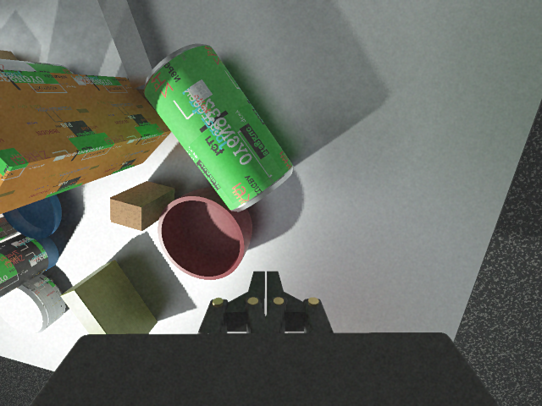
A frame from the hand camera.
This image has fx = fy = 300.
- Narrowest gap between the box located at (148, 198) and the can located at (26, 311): 20.5 cm
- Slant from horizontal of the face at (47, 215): 0°
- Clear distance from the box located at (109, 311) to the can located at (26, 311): 8.9 cm
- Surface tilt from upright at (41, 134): 0°
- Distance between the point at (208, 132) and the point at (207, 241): 14.3 cm
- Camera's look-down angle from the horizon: 66°
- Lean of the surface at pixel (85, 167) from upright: 0°
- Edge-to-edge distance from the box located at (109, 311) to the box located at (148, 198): 9.8 cm
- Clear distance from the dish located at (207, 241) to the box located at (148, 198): 0.5 cm
